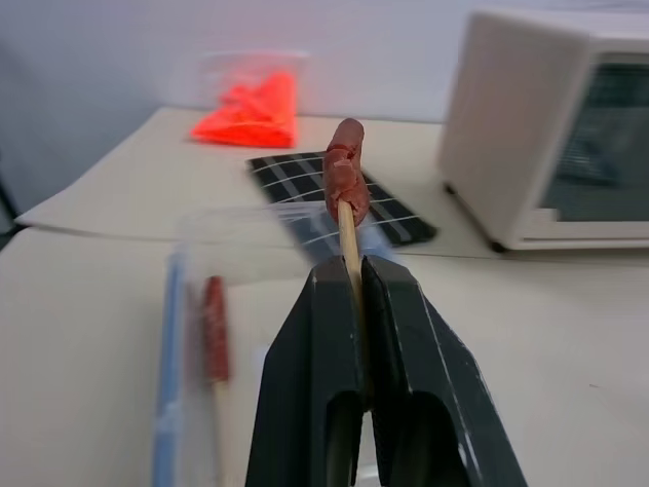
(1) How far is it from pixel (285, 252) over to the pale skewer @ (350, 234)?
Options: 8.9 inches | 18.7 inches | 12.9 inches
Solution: 8.9 inches
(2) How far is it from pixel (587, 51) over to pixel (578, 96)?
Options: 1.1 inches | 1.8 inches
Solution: 1.1 inches
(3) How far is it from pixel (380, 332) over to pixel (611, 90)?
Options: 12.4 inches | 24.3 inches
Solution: 12.4 inches
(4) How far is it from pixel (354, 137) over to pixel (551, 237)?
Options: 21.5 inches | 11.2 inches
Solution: 11.2 inches
